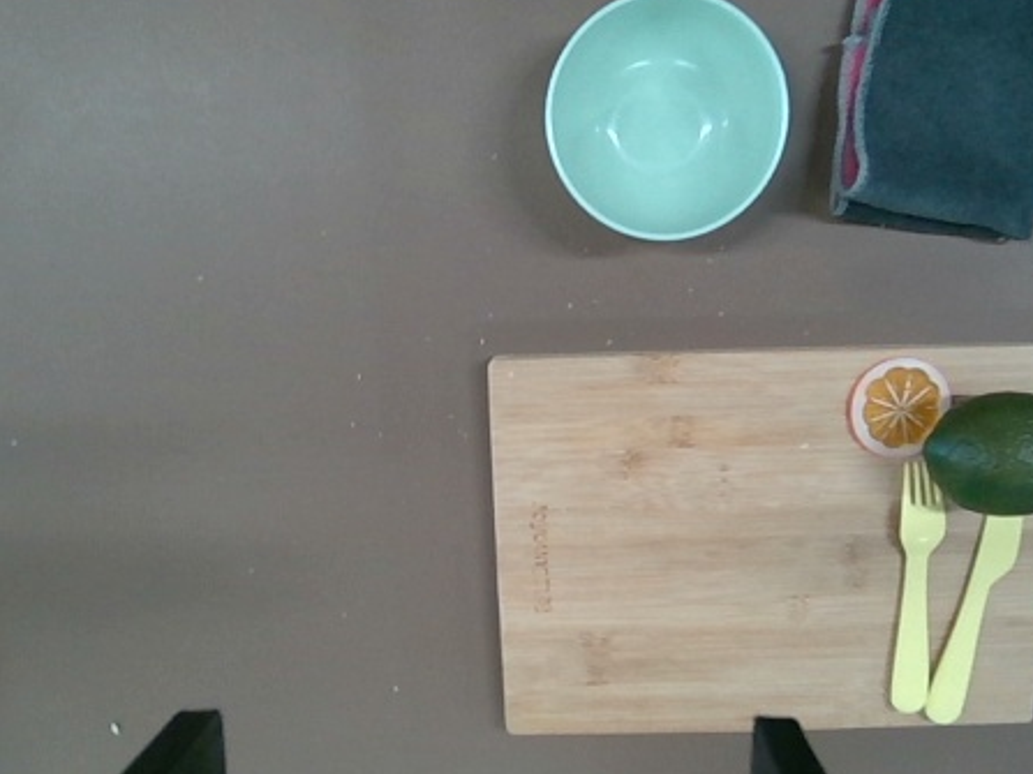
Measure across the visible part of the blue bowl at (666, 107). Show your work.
Real span ≈ 12.1 cm
Edges: (546, 114), (789, 114)
Span in pixels = 789 - 546 = 243 px
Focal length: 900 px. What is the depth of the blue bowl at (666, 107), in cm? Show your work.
Distance from the camera = focal length · real span / span in pixels = 900 · 12.1 / 243 = 44.8 cm
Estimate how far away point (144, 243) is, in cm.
51.5
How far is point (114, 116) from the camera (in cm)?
50.0
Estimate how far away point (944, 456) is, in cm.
47.3
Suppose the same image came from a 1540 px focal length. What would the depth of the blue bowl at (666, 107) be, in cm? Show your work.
Distance from the camera = focal length · real span / span in pixels = 1540 · 12.1 / 243 = 76.7 cm
